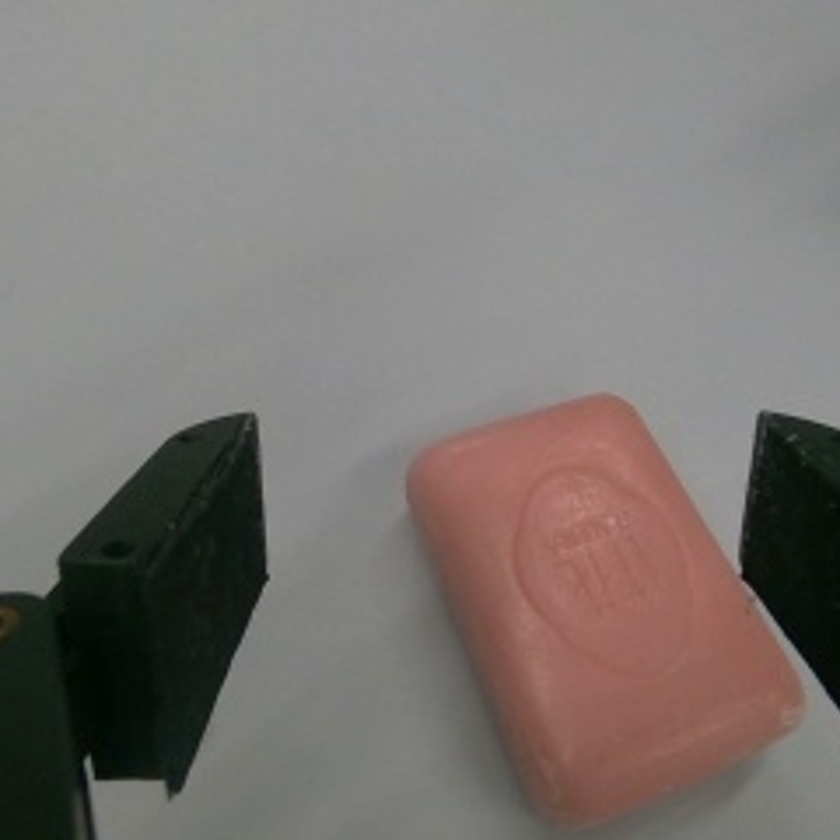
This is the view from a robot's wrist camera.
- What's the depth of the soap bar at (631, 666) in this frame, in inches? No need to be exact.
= 5
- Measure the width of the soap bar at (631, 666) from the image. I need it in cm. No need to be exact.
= 5
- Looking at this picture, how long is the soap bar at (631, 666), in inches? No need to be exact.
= 3
